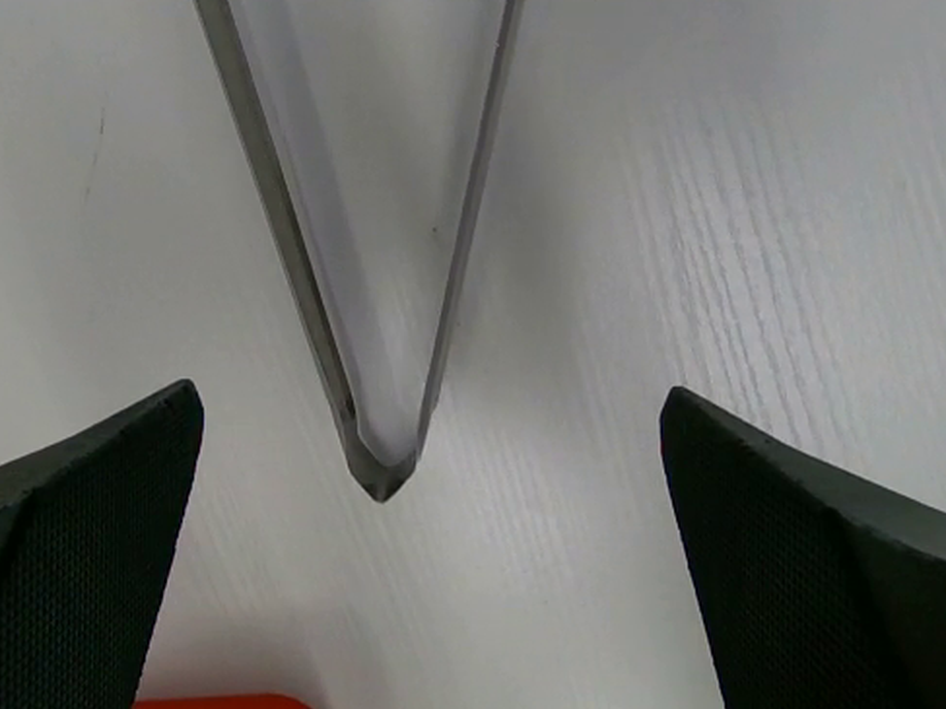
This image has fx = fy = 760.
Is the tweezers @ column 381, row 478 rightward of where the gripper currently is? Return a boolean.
False
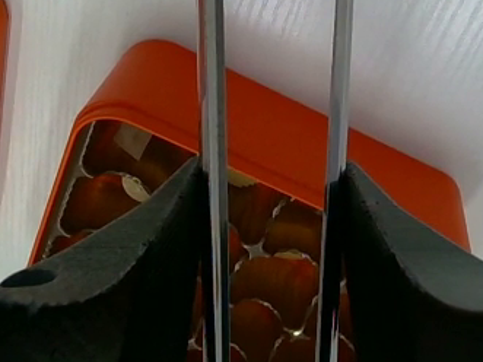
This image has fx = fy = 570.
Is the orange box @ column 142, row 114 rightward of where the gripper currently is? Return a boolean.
False
